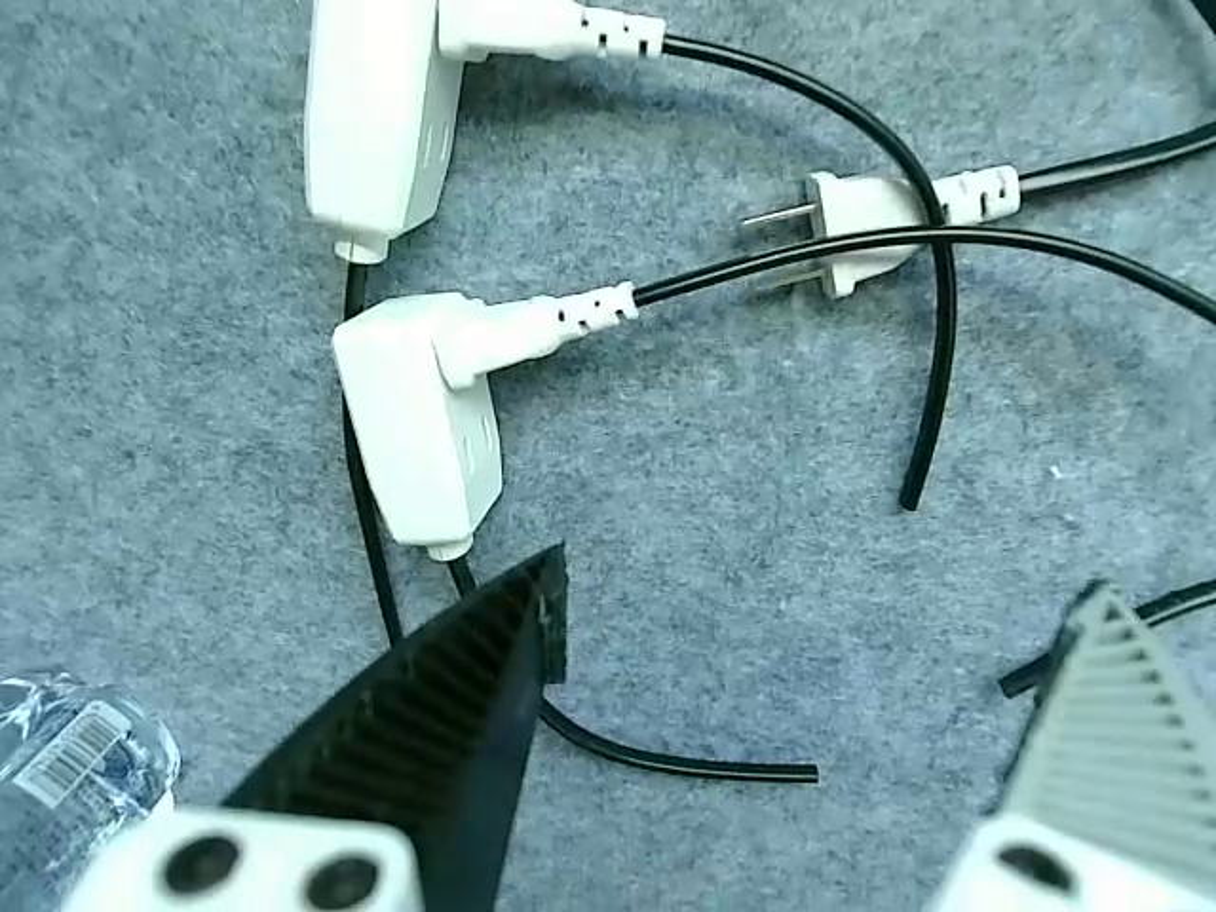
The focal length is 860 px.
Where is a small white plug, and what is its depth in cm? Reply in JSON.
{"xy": [555, 29], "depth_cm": 14.7}
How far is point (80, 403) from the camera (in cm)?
20.6
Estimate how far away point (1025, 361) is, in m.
0.184
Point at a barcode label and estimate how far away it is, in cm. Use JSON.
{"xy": [61, 764], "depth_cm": 20.9}
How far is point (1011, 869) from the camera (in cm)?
7.0
